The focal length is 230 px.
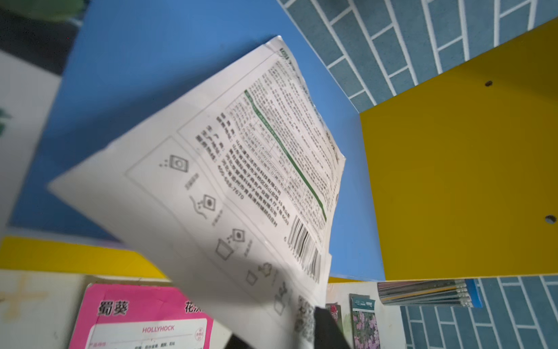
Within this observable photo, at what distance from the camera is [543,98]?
19.0cm

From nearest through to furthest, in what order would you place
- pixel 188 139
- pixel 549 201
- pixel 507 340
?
pixel 188 139 < pixel 549 201 < pixel 507 340

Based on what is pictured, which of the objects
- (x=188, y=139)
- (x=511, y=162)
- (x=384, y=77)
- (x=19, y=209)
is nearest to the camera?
(x=19, y=209)

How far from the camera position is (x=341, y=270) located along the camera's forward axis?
0.525 feet

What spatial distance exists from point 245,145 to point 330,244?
0.094 metres

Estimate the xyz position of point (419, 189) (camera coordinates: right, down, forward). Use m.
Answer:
(0.143, 0.015, 0.228)

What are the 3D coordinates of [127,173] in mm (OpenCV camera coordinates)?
(-42, 0, 65)

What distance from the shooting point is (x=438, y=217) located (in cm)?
21.0

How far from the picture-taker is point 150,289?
0.188 metres

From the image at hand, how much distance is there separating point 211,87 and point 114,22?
0.120 feet

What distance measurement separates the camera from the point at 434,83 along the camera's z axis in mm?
254

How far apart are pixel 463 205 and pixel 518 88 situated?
11.2 cm

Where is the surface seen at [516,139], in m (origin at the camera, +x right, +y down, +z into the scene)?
(0.205, -0.029, 0.193)

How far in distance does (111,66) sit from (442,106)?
28.3 centimetres

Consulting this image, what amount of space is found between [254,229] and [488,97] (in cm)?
26.1

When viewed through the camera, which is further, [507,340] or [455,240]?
[507,340]

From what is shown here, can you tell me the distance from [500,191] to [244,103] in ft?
0.731

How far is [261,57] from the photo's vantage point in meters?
0.144

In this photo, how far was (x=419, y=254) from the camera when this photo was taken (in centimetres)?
21.0

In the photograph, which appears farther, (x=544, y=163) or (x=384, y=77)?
(x=384, y=77)

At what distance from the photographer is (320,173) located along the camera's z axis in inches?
6.26

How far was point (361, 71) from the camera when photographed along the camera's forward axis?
42.9cm

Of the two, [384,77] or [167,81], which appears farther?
[384,77]
